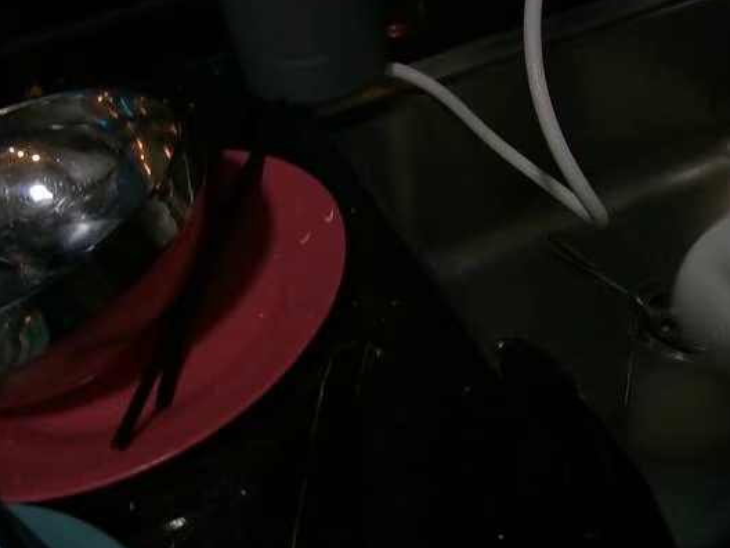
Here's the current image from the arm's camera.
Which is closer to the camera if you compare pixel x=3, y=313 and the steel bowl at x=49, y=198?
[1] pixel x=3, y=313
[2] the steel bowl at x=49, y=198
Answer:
[1]
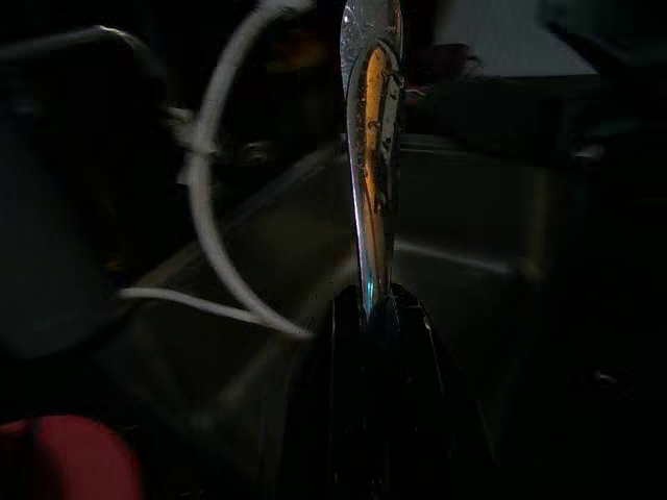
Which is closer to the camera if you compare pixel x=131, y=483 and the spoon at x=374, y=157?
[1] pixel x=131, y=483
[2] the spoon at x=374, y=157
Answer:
[2]
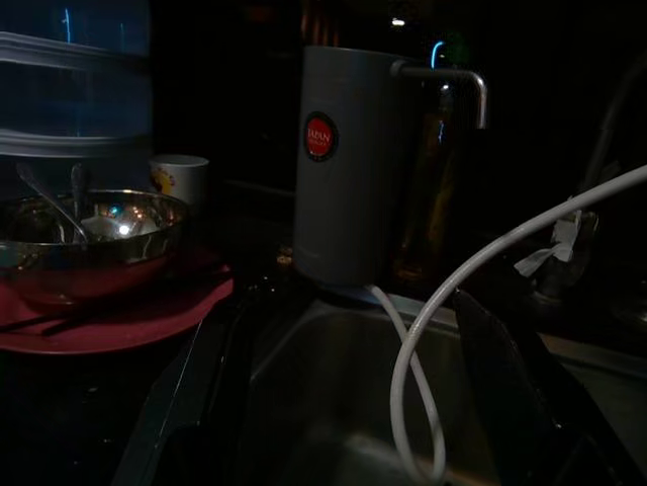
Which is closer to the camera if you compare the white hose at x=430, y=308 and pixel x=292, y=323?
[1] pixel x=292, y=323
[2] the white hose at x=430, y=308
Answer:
[2]
